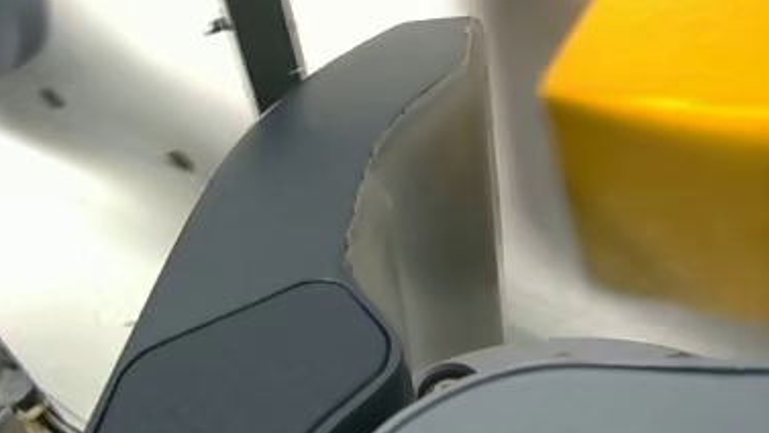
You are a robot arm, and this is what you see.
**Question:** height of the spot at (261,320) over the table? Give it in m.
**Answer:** 0.087

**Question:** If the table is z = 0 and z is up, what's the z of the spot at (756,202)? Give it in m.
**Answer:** 0.042

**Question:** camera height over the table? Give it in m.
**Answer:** 0.114

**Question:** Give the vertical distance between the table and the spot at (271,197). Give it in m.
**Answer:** 0.073

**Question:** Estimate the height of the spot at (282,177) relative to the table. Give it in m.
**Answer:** 0.070

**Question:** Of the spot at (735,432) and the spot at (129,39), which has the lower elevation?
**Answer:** spot at (129,39)

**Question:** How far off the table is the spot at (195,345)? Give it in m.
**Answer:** 0.091

